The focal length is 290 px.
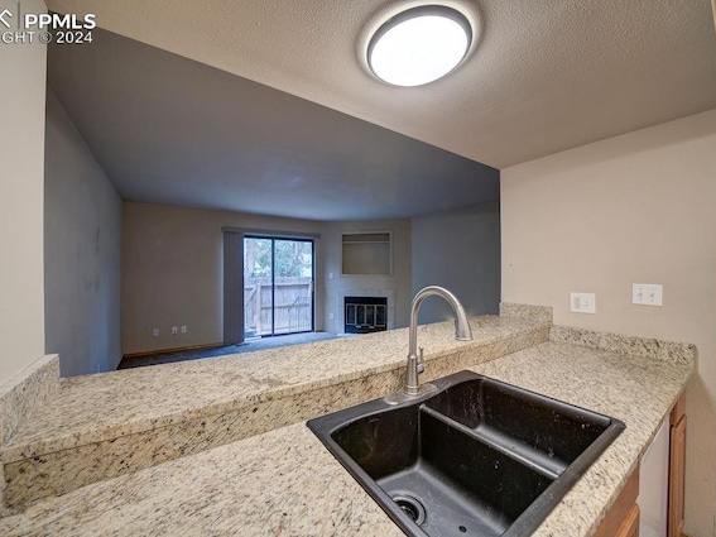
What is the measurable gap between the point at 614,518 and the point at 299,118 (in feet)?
7.67

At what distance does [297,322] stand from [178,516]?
593cm

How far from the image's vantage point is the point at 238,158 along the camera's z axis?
2671 millimetres

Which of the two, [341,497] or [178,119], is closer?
[341,497]

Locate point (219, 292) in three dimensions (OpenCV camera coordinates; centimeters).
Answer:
(-264, 45, 521)

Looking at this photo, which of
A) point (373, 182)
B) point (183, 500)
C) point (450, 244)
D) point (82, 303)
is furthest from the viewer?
point (450, 244)

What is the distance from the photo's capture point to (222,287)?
5251mm

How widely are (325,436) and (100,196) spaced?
370cm

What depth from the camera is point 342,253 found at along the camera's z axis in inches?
256

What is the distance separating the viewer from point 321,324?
256 inches

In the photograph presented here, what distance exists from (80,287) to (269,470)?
2.78m

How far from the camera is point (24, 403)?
1.90 feet

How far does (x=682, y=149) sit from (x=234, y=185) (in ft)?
12.4

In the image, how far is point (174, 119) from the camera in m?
1.95

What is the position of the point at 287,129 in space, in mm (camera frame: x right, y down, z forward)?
(-547, -1052, 2131)

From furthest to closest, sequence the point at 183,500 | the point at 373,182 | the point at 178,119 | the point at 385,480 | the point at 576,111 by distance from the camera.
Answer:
the point at 373,182 → the point at 178,119 → the point at 576,111 → the point at 385,480 → the point at 183,500

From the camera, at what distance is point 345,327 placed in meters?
6.45

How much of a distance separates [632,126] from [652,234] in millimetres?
580

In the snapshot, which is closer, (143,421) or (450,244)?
(143,421)

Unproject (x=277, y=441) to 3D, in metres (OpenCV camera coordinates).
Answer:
(-0.22, 0.47, 0.76)

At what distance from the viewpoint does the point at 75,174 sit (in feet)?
7.00

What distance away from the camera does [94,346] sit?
269 cm
